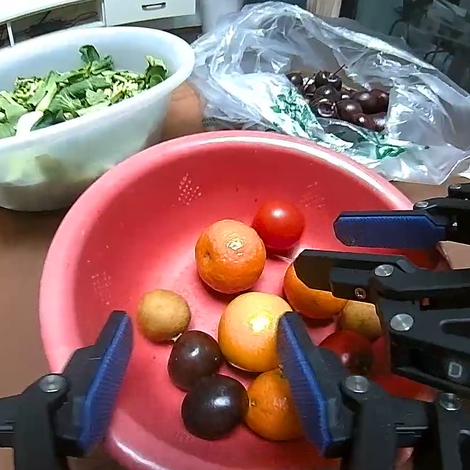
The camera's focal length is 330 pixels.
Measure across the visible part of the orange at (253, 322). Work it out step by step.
True size: about 3.7 cm
Edges: (242, 370), (261, 292)
Size in the image = sqrt((261 - 242)^2 + (370 - 292)^2) = 80 px
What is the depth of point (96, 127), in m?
0.167
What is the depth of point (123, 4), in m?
1.373
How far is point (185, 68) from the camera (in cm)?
20.4
